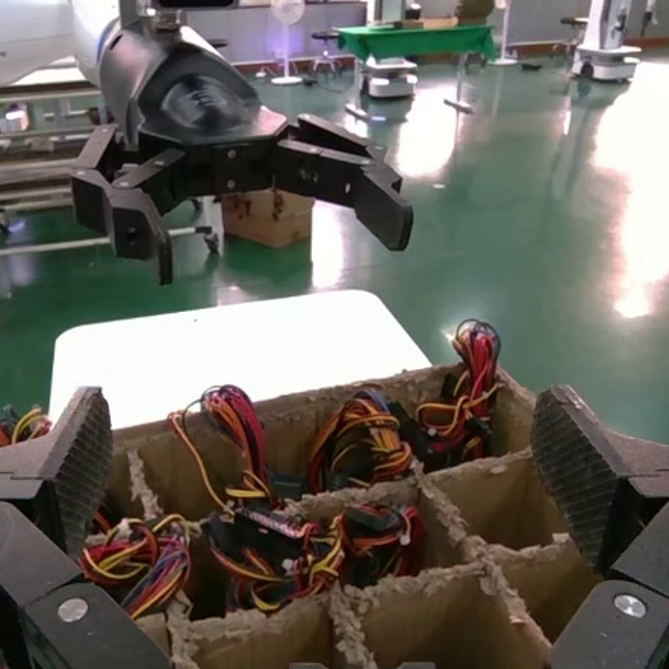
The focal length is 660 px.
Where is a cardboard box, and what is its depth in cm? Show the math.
Position in the image: (264, 215)
Opposite edges: (223, 217), (311, 217)
Span in the image = 311 - 223 = 88 px
Real span ≈ 43.8 cm
Depth = focal length × real span / span in the image = 660 × 43.8 / 88 = 328.5 cm
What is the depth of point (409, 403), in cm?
52.9
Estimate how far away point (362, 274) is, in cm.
297.4
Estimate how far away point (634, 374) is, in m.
2.280
